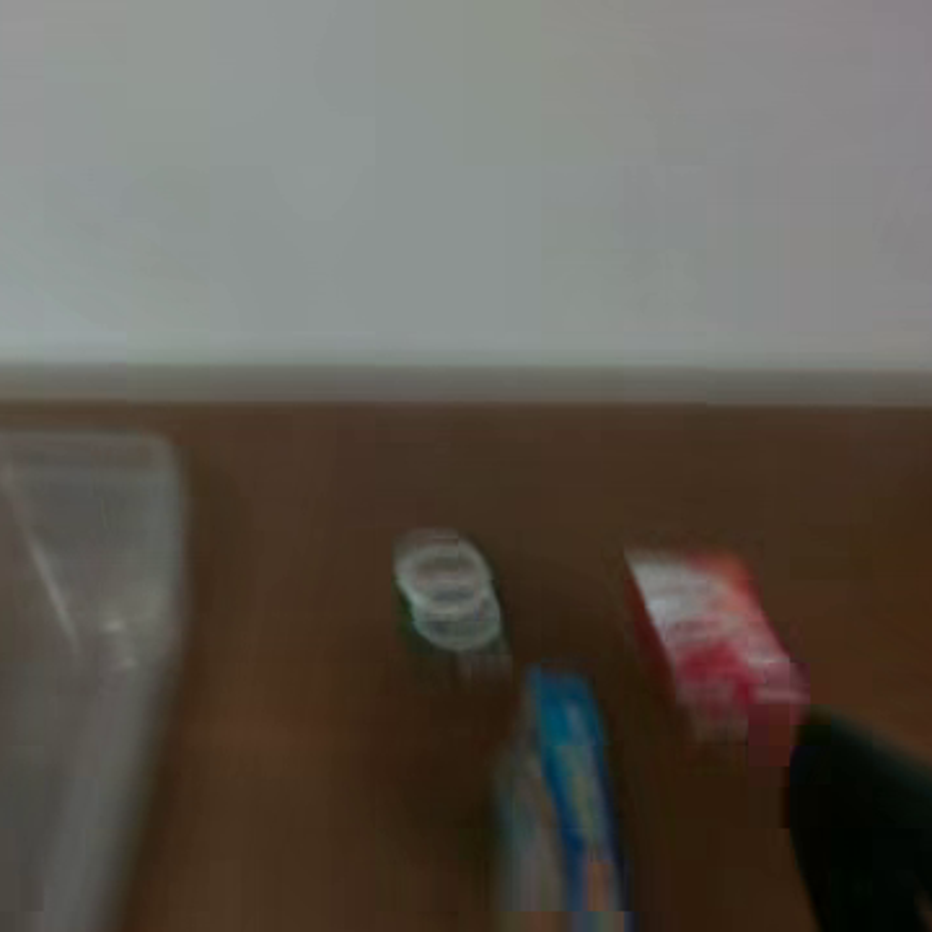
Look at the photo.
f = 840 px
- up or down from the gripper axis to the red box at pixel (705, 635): down
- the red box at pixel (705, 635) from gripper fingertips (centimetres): 43.6
